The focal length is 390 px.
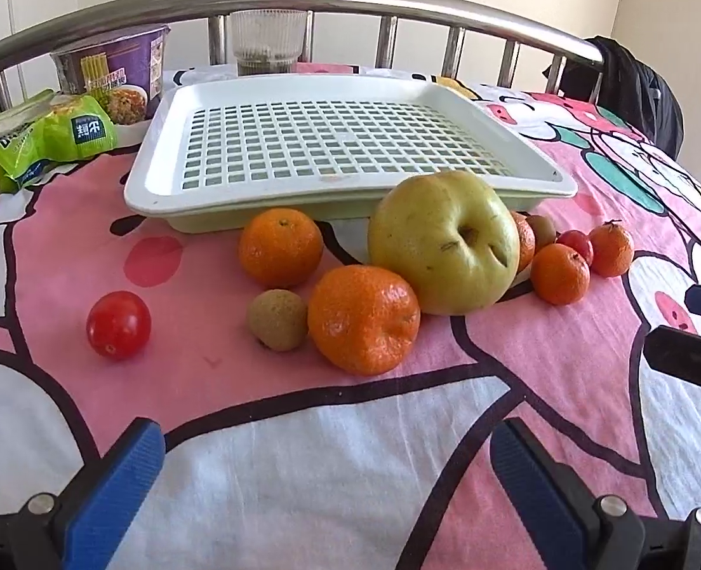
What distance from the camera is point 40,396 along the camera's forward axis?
130 millimetres

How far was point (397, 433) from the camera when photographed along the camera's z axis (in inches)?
5.77

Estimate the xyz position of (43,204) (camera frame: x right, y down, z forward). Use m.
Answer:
(-0.231, -0.065, 0.225)

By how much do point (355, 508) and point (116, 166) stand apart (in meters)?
0.301

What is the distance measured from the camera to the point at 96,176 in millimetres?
253

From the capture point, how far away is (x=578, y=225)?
0.948 feet

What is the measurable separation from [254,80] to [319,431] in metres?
0.358

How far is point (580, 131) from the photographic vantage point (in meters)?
0.514

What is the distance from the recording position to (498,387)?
167 millimetres

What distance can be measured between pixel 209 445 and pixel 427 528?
3.40 inches

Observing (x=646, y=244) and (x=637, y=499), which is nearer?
(x=637, y=499)

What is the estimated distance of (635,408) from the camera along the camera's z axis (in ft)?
0.536

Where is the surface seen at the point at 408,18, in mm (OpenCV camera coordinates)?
(107, -463, 560)

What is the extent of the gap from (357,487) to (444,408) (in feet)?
0.168

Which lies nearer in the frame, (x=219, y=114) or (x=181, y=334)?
(x=181, y=334)

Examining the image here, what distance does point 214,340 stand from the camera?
16.7 centimetres

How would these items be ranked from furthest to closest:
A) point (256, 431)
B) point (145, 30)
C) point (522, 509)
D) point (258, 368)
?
point (145, 30) > point (258, 368) > point (256, 431) > point (522, 509)

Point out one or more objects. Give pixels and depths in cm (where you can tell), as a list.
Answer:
- green snack packet (41, 136): 23.6 cm
- ribbed clear glass (268, 38)
- purple instant-noodle cup (122, 63): 28.4 cm
- white perforated plastic tray (333, 136): 31.6 cm
- large yellow-green pear (444, 243): 15.0 cm
- pink cartoon-print cotton bedsheet (206, 377): 15.3 cm
